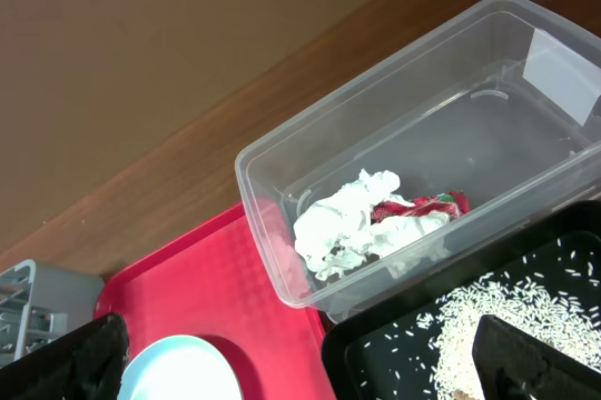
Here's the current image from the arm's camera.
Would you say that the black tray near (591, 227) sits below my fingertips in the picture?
No.
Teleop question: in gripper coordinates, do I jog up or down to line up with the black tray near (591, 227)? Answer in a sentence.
In the gripper frame, the vertical direction toward the black tray near (591, 227) is down.
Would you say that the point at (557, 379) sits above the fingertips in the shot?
No.
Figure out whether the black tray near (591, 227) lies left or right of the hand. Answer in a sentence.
Measured against the claw, the black tray near (591, 227) lies right.
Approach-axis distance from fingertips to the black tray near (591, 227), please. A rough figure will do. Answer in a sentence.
The black tray near (591, 227) lies ahead of the gripper tips, along the gripper axis, by 0.20 m.
